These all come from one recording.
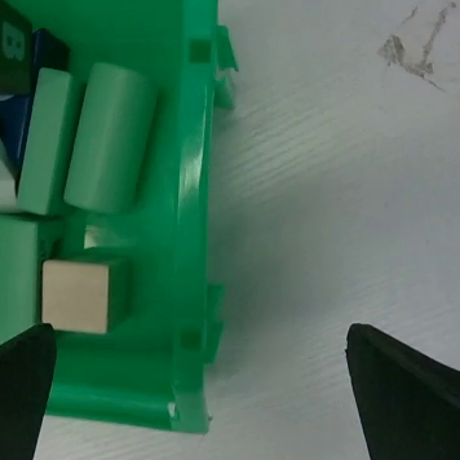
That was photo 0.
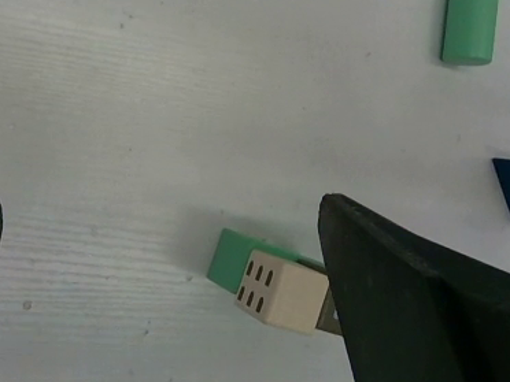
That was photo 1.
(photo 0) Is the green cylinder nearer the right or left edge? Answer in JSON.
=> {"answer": "left"}
